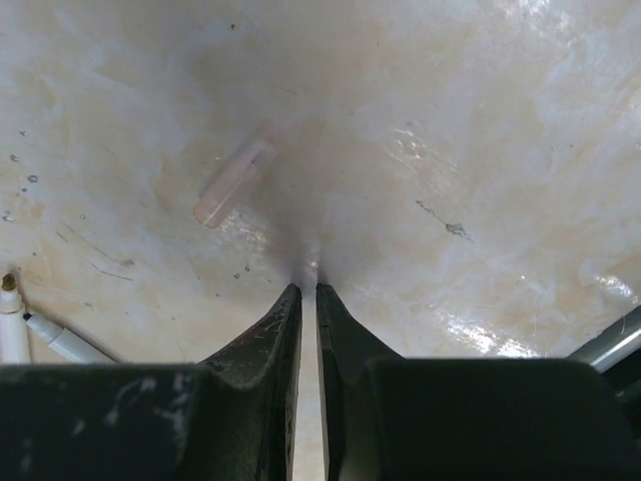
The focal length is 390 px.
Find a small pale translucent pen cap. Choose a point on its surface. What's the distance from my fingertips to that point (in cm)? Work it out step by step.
Where the fingertips would meet: at (310, 297), depth ≈ 14.9 cm
Small pale translucent pen cap: at (243, 169), depth ≈ 12.4 cm
Forward = object depth - fingertip depth = 12.4 - 14.9 = -2.5 cm
Right of the fingertips ≈ -2.0 cm
Down from the fingertips ≈ -4.4 cm
Distance = √(forward² + right² + down²) = √((-2.5)² + (-2.0)² + (-4.4)²) = 5.4 cm
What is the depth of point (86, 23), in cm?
10.3
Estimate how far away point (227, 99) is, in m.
0.113
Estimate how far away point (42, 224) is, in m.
0.136
